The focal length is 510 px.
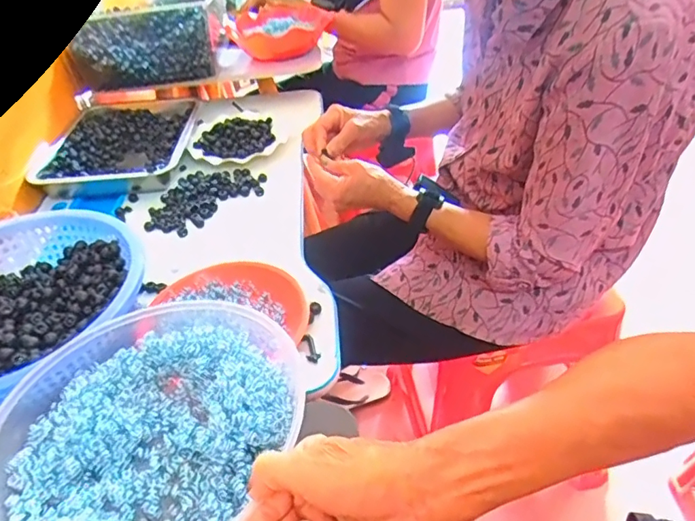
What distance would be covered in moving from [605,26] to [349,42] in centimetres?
90.7

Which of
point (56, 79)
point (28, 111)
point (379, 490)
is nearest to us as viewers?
point (379, 490)

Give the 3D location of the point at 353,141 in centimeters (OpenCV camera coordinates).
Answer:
(1.0, -18.2, 77.5)

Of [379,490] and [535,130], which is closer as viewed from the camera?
[379,490]

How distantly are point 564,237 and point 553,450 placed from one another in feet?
1.114

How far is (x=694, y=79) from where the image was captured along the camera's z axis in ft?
1.623

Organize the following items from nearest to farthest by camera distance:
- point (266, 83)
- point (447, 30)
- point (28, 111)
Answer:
point (28, 111), point (266, 83), point (447, 30)

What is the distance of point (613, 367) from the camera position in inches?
12.52

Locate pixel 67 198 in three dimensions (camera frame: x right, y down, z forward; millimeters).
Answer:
(-476, -106, 864)

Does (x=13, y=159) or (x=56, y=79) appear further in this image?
(x=56, y=79)

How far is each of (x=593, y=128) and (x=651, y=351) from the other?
24.4 centimetres

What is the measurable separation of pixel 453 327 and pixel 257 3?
1.069 meters

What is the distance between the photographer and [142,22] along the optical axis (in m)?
1.108

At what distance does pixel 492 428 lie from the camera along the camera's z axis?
0.972 ft

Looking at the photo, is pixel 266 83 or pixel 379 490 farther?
pixel 266 83

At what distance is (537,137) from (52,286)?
584mm

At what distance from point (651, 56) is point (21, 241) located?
0.725 meters

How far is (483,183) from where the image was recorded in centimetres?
69.0

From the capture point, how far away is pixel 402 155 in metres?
0.859

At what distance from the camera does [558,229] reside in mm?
577

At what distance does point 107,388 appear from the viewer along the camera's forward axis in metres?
0.409

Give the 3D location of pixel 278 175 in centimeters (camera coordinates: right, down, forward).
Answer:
(-11.7, -14.4, 86.2)

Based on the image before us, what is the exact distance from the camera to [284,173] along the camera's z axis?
0.870 metres
